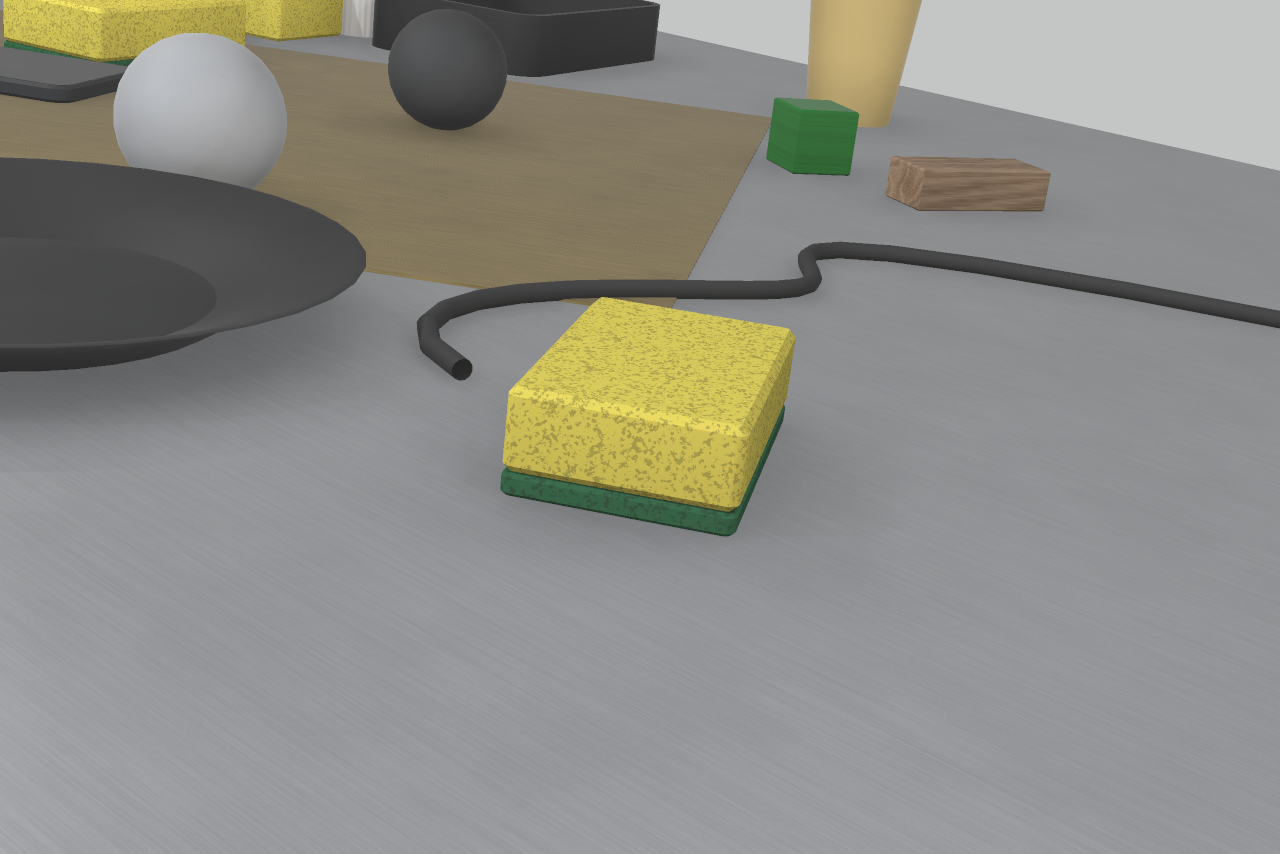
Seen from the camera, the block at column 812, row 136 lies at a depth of 80.9cm.
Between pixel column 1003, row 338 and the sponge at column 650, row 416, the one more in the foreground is the sponge at column 650, row 416.
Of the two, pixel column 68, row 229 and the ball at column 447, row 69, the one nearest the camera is pixel column 68, row 229.
